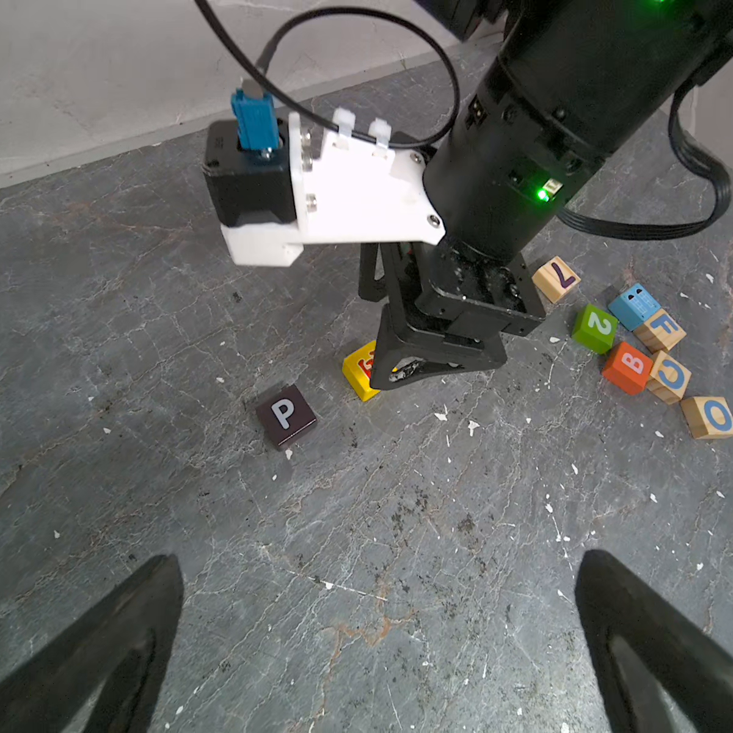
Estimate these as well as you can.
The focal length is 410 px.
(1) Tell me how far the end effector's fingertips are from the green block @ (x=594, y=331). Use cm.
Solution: Distance is 31.3 cm.
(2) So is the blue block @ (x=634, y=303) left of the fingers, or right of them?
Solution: Right, I think.
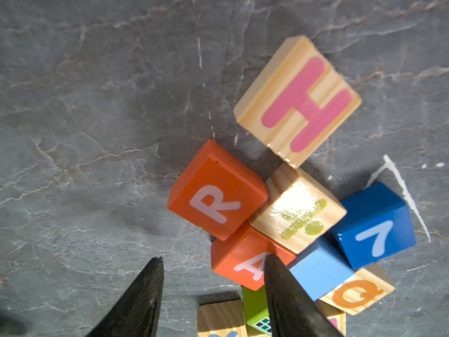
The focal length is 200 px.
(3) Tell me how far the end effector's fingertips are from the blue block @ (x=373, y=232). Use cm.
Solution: Distance is 7.3 cm.
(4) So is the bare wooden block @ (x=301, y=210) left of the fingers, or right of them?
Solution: Right, I think.
